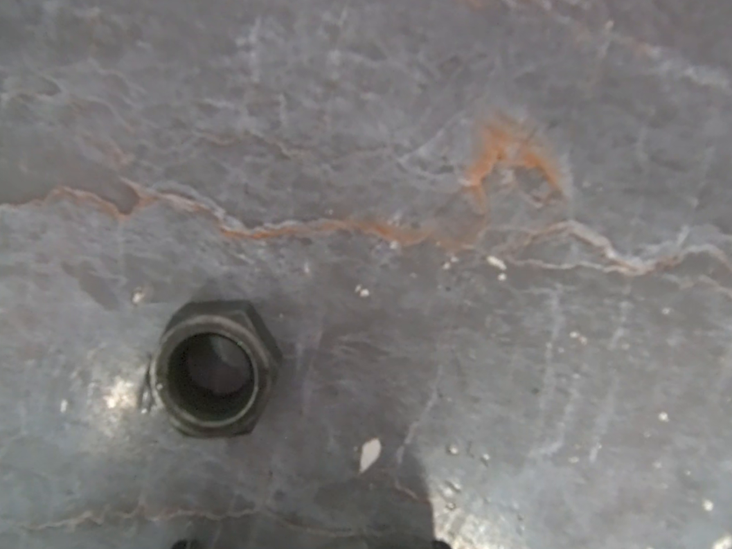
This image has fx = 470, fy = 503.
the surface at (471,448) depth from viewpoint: 0.10m
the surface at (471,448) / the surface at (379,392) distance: 0.02m
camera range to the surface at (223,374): 0.09m
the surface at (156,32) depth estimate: 0.08m
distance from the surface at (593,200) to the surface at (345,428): 0.06m
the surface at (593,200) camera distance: 0.09m
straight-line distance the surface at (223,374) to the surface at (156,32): 0.06m
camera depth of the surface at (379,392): 0.09m
